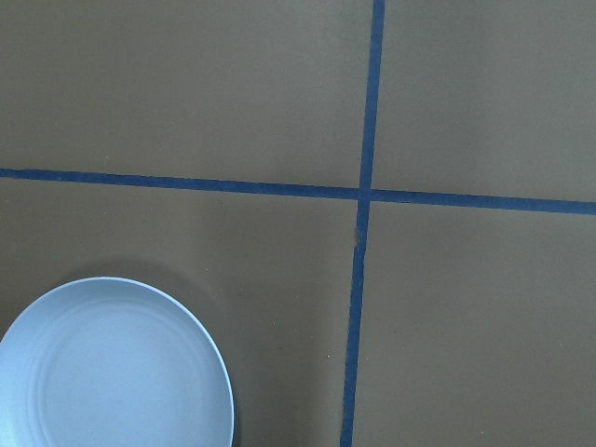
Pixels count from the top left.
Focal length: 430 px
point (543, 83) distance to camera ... 14 inches.
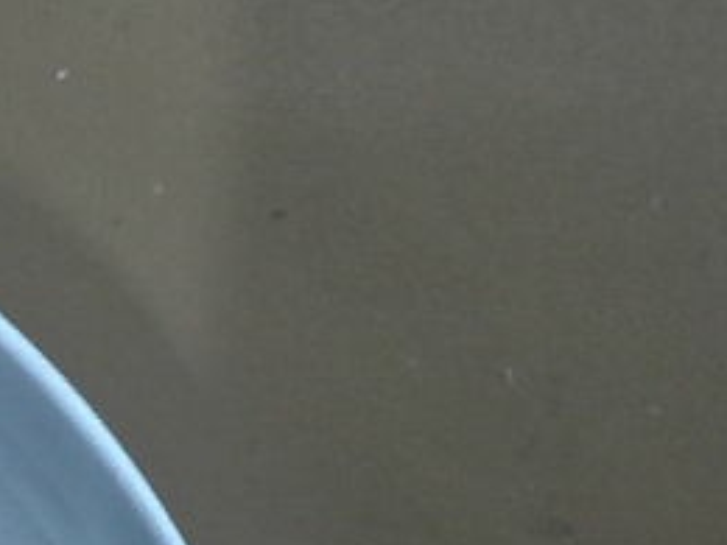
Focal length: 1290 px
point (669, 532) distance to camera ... 7 inches.
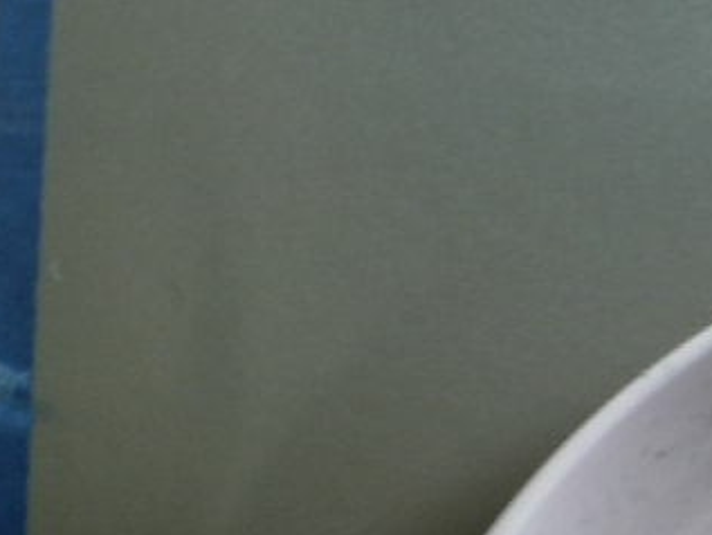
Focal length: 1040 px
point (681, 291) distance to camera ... 7 inches.
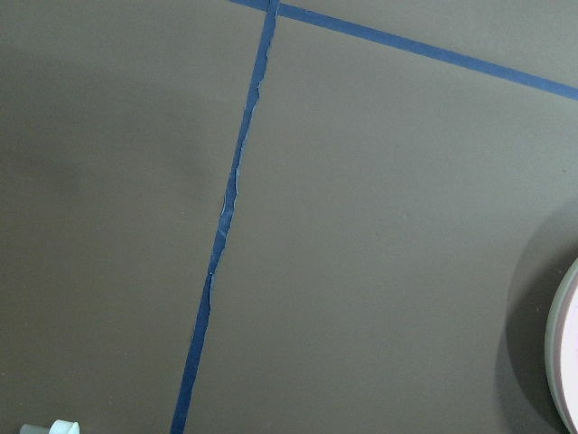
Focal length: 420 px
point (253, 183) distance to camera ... 13 inches.
